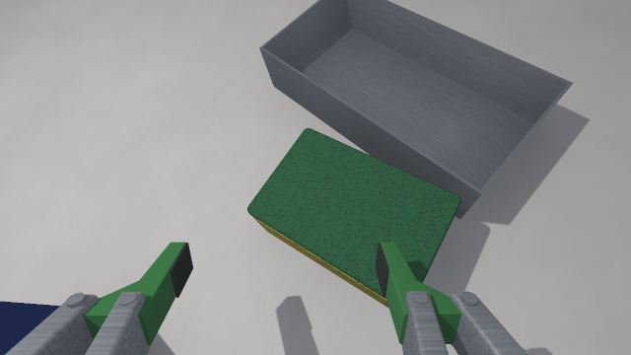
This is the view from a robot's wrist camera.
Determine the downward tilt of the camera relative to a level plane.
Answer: 63 degrees
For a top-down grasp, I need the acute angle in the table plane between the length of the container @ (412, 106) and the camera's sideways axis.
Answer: 45 degrees
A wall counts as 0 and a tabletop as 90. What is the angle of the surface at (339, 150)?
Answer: 90 degrees
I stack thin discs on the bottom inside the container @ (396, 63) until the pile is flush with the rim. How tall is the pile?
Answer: 3.6 cm
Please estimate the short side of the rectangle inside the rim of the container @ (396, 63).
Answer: 8.2 cm
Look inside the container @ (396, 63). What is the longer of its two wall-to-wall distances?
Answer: 16.2 cm
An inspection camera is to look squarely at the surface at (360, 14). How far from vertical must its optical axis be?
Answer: 90 degrees
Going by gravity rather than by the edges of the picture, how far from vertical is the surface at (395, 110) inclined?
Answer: 90 degrees
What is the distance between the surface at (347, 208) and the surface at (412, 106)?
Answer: 10.5 cm
